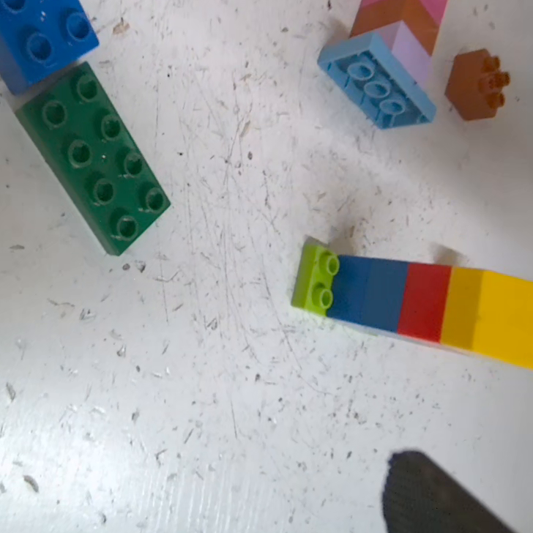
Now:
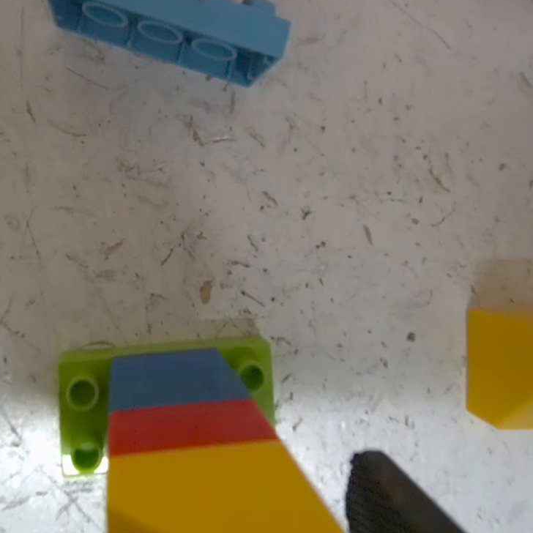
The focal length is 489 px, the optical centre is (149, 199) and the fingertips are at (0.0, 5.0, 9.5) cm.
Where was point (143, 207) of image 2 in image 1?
[335, 177]
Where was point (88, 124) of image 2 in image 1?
[321, 123]
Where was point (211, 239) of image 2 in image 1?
[357, 203]
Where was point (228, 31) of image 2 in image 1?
[416, 101]
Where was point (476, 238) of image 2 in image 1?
[438, 234]
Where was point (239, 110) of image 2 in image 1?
[374, 140]
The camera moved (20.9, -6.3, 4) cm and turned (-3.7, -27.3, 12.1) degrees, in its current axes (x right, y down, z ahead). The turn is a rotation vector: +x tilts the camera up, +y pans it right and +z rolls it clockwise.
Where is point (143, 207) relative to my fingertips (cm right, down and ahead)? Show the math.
Same point in image 1: (335, 177)
Lens distortion: small
With the camera's turn undone = (335, 177) rotated by (3.7, 27.3, -12.1) degrees = (678, 44)
Parallax in x = 678 - 143 = 535 px
Pixels from centre = 678 - 149 = 529 px
Depth = (focal length × move right - pixels from centre × move ahead) / parallax = (489 × 20.9 - 529 × 4) / 535 = (10220.1 - 2116) / 535 = 8104.1 / 535 = 15.1 cm
Right of the camera = (x - centre x) × depth / focal length = (143 - 149) × 15.1 / 489 = -0.2 cm
Down from the camera = (y - centre y) × depth / focal length = (207 - 199) × 15.1 / 489 = 0.2 cm
From the fingertips = (right, down, depth) - fingertips = (-0.2, 0.2, 15.1) - (0.0, 5.0, 9.5) = (-0.2, -4.8, 5.6) cm
Would the fingertips close on that exact spot? no
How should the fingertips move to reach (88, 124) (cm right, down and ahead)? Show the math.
Same point in image 1: (321, 123)
Lens distortion: small
With the camera's turn undone = (321, 123) rotated by (3.7, 27.3, -12.1) degrees = (636, -23)
Parallax in x = 636 - 88 = 548 px
Pixels from centre = 636 - 149 = 487 px
Depth = (focal length × move right - pixels from centre × move ahead) / parallax = (489 × 20.9 - 487 × 4) / 548 = (10220.1 - 1948) / 548 = 8272.1 / 548 = 15.1 cm
Right of the camera = (x - centre x) × depth / focal length = (88 - 149) × 15.1 / 489 = -1.9 cm
Down from the camera = (y - centre y) × depth / focal length = (124 - 199) × 15.1 / 489 = -2.3 cm
From the fingertips = (right, down, depth) - fingertips = (-1.9, -2.3, 15.1) - (0.0, 5.0, 9.5) = (-1.9, -7.3, 5.6) cm
Would the fingertips close on that exact spot? no
